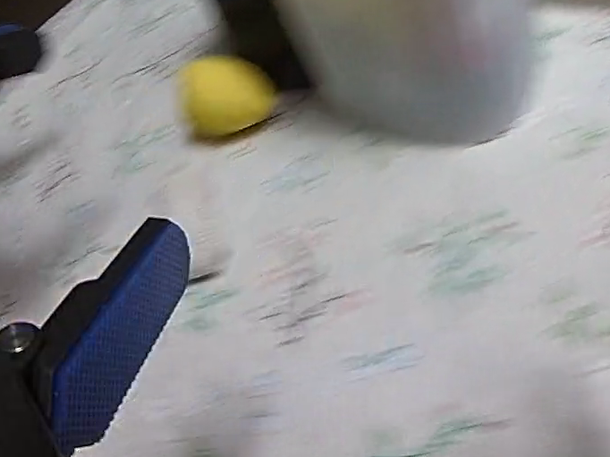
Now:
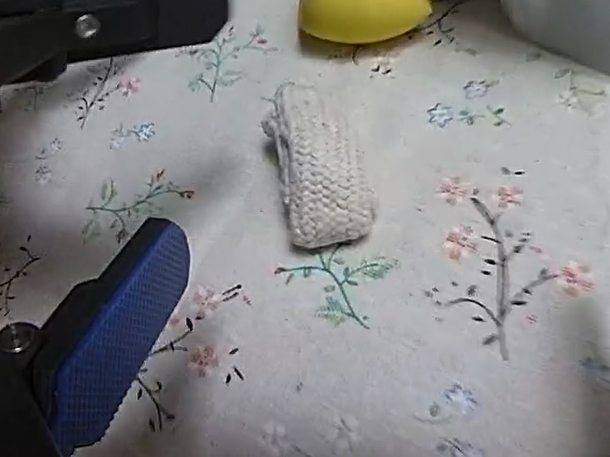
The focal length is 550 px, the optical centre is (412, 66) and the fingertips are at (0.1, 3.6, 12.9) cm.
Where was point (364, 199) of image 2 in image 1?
[212, 248]
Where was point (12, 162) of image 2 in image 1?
out of view
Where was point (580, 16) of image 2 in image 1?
[372, 100]
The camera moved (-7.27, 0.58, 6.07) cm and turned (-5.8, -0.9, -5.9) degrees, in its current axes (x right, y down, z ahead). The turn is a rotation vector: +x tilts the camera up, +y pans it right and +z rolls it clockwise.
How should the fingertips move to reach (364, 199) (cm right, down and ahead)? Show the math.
Match in image 1: (212, 248)
Lens distortion: too large to triangulate
Estimated depth ≈ 15.5 cm
Right of the camera = (x - centre x) × depth / focal length = (364 - 412) × 15.5 / 550 = -1.4 cm
Down from the camera = (y - centre y) × depth / focal length = (199 - 66) × 15.5 / 550 = 3.7 cm
Offset = (right, down, depth) - fingertips = (-1.4, 3.7, 15.5) - (0.1, 3.6, 12.9) = (-1.5, 0.1, 2.6) cm
Is that point where the fingertips would close? no
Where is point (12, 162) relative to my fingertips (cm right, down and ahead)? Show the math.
Match in image 1: out of view, so can't triangulate
Estimated depth ≈ 20.2 cm
Right of the camera ≈ -18.4 cm
Down from the camera ≈ 4.4 cm
Offset = (right, down, depth) - fingertips = (-18.4, 4.4, 20.2) - (0.1, 3.6, 12.9) = (-18.5, 0.8, 7.3) cm
Is that point where the fingertips would close? no
